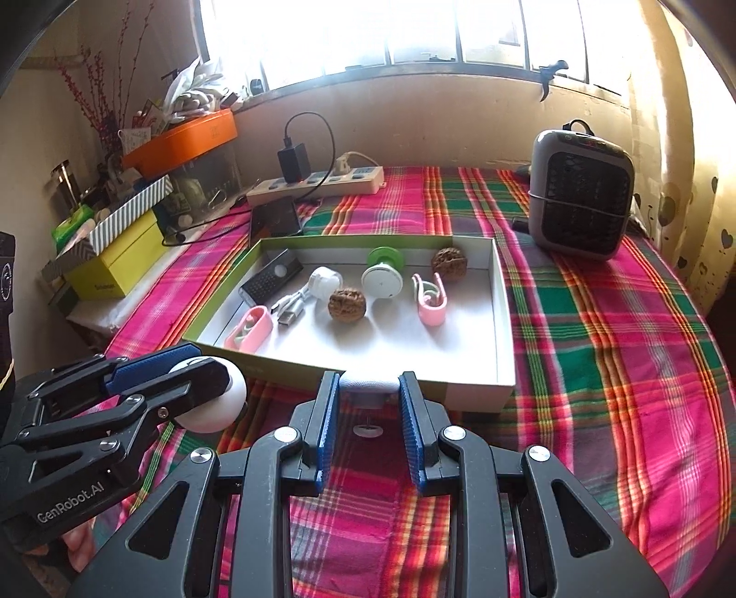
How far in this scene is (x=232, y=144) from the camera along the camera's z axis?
1.822ft

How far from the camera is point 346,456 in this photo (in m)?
0.154

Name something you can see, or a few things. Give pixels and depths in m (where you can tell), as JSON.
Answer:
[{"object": "small white mushroom-shaped cap", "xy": [368, 389], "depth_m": 0.113}, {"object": "bright window", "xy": [368, 32]}, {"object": "shallow green cardboard box", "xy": [503, 322]}]

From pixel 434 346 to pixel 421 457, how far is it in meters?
0.133

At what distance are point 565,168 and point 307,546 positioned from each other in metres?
0.354

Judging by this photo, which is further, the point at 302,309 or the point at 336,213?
the point at 336,213

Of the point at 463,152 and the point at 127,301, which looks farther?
the point at 463,152

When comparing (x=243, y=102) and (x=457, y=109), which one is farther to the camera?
(x=243, y=102)

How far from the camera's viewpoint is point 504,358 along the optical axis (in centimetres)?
15.9

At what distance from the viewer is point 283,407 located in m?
0.183

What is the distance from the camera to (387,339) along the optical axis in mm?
212

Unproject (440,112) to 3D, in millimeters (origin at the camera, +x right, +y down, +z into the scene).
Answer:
(145, -385, 443)

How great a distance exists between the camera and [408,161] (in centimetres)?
53.1

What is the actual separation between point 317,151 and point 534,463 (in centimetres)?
64.6

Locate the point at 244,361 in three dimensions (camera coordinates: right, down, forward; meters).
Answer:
(-0.086, 0.037, 0.184)

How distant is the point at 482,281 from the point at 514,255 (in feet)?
0.213

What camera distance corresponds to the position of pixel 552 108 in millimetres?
361

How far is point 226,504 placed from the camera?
0.057 m
